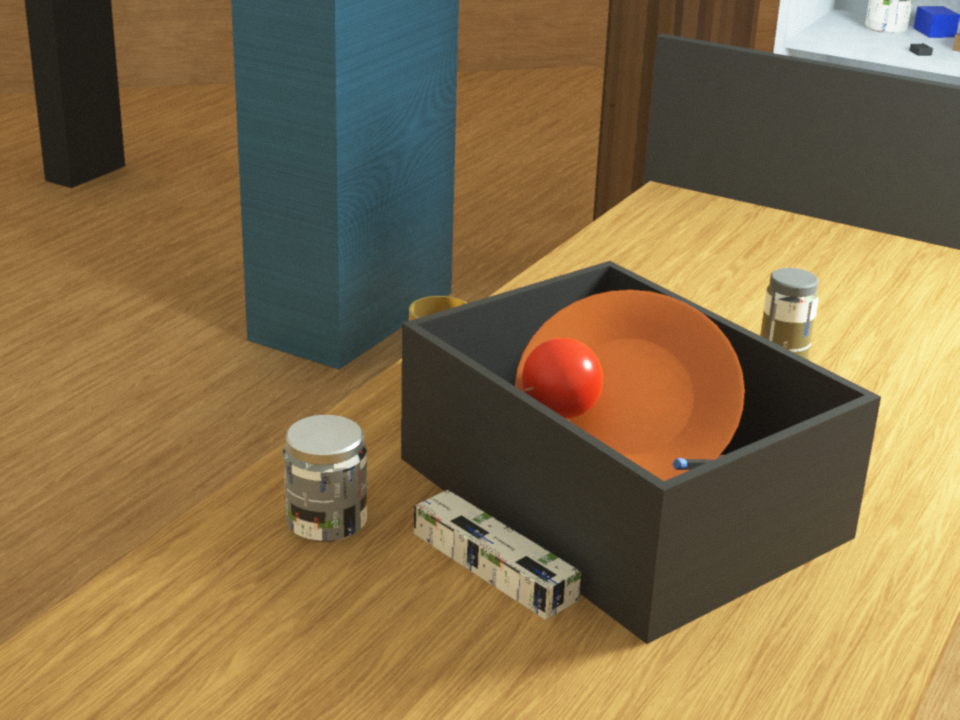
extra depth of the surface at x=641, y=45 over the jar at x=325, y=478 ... 1.56 metres
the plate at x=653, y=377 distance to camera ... 1.51 metres
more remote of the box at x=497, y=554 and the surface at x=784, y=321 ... the surface at x=784, y=321
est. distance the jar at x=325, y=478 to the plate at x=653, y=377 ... 0.36 metres
